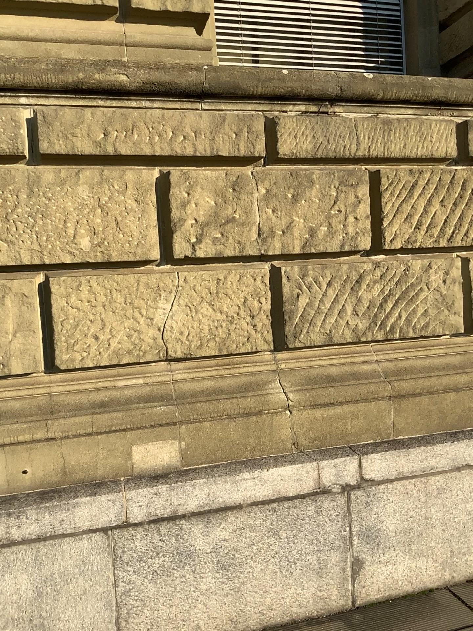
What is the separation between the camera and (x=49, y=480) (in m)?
2.40

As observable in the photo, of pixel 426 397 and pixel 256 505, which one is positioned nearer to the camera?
pixel 256 505

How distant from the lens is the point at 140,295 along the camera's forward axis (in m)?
2.58

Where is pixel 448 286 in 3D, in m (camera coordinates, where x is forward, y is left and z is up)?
(3.02, -1.23, 0.13)

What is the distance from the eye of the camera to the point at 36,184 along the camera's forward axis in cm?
243

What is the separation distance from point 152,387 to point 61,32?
1.81 metres

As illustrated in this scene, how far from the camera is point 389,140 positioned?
9.53 feet

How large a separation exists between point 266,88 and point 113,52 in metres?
0.79

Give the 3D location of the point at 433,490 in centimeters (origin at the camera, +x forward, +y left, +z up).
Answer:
(276, -105, -96)

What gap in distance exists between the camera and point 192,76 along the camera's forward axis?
261cm

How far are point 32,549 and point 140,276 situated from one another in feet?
4.29

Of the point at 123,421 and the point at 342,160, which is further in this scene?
the point at 342,160

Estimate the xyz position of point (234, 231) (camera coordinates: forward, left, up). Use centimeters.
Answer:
(269, 1, 39)

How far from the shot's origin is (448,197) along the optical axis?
3002mm

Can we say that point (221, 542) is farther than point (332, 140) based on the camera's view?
No

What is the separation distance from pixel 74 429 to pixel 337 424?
4.38 ft

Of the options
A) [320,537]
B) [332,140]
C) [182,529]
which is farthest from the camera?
[332,140]

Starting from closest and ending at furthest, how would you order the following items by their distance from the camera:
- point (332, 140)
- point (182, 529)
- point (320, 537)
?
point (182, 529)
point (320, 537)
point (332, 140)

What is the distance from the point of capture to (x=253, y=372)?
275cm

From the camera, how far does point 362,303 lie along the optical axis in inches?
114

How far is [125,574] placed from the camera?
236cm

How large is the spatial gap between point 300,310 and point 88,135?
139 centimetres

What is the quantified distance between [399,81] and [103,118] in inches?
63.5
